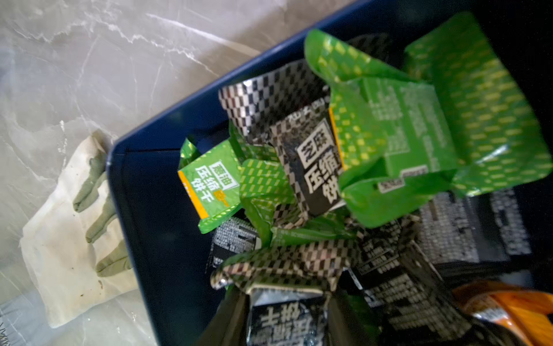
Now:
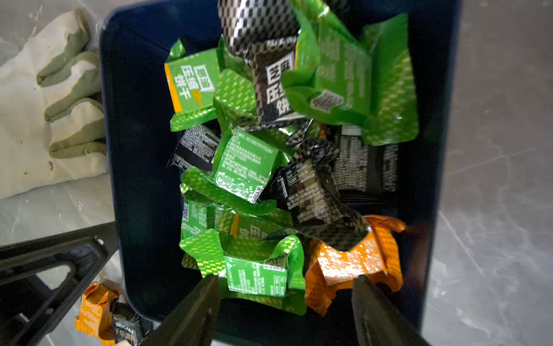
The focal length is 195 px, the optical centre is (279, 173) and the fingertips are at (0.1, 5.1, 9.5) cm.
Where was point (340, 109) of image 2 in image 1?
[421, 176]
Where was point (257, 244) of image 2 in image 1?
out of view
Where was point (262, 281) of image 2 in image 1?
out of view
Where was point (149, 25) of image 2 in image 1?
[153, 138]
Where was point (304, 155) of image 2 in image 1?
[373, 234]
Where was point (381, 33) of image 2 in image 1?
[433, 47]
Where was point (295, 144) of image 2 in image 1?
[359, 226]
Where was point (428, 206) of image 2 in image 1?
out of view
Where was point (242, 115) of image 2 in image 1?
[278, 204]
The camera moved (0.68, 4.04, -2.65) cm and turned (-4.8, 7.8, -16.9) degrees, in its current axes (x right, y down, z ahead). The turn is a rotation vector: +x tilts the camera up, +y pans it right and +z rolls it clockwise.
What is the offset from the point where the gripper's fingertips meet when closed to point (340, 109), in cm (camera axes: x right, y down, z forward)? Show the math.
Match in image 1: (421, 176)
Lens distortion: small
Without the rotation = (421, 176) rotated by (4.8, -7.8, 16.9) degrees = (380, 194)
Parallax in y = 194 − 109 = 85 px
Pixels from centre = 194 − 173 = 21 px
Depth = (focal length × move down − pixels from centre × move ahead) ÷ parallax = (195 × 4.04 − 21 × (-2.65)) ÷ 85 = (787.8 − (-55.65)) ÷ 85 = 843.45 ÷ 85 = 9.9 cm
Right of the camera ≈ 3.1 cm
Down from the camera ≈ -3.1 cm
Offset = (right, down, depth) − fingertips = (3.1, -3.1, 9.9) − (0.1, 5.1, 9.5) = (3.0, -8.2, 0.4) cm
Between the fingers? no
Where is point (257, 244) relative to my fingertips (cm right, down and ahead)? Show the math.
Match in image 1: out of view, so can't triangulate
Estimated depth ≈ 13.6 cm
Right of the camera ≈ -1.5 cm
Down from the camera ≈ 4.6 cm
Offset = (right, down, depth) − fingertips = (-1.5, 4.6, 13.6) − (0.1, 5.1, 9.5) = (-1.6, -0.5, 4.1) cm
Between the fingers? no
